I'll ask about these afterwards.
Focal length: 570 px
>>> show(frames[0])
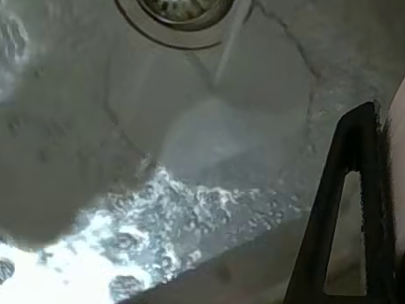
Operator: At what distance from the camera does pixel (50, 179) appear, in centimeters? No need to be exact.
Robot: 45
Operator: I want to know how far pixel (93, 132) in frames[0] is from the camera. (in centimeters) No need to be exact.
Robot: 46
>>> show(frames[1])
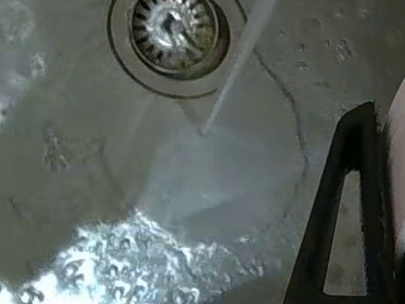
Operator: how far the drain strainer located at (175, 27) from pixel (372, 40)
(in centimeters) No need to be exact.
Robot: 18
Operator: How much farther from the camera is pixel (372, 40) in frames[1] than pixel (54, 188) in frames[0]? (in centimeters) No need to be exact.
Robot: 7
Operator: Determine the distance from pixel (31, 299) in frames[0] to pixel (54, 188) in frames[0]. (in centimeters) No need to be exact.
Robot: 8
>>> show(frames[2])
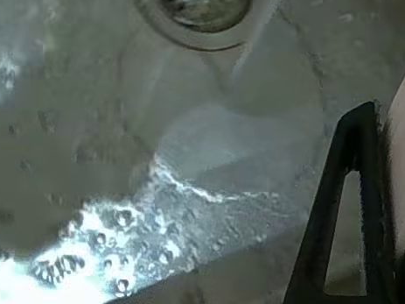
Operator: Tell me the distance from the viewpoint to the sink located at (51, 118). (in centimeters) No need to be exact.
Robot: 45
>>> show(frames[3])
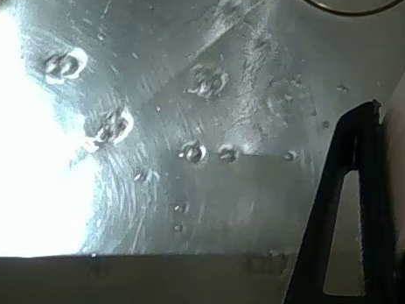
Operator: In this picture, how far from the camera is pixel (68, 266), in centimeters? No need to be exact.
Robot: 36
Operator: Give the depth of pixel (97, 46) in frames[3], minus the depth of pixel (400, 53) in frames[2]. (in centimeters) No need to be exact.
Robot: -17
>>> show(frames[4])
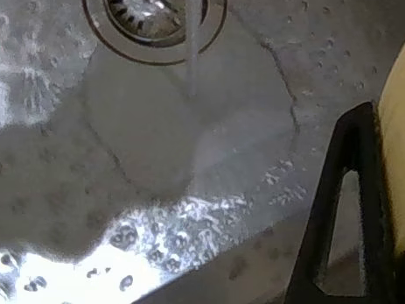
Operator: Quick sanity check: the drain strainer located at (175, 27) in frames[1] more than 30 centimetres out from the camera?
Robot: Yes.
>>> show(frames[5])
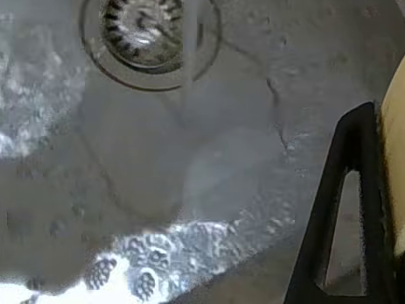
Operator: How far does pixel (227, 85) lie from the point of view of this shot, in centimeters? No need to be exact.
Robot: 51
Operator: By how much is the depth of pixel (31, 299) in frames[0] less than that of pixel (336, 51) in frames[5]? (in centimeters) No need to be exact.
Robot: 8
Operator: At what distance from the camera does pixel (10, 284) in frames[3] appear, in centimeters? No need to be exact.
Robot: 36
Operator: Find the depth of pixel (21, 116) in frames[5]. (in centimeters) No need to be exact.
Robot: 50
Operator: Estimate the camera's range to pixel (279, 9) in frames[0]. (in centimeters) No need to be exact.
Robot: 49
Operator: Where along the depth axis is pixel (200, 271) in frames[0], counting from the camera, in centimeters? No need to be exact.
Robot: 46
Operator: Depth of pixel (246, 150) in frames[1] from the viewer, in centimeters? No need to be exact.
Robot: 49
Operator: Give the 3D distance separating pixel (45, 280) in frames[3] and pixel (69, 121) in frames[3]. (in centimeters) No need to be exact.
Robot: 10
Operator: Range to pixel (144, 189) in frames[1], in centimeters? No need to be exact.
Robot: 47
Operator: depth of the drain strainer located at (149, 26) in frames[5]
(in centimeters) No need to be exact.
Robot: 52
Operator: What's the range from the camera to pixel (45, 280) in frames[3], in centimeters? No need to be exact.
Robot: 36
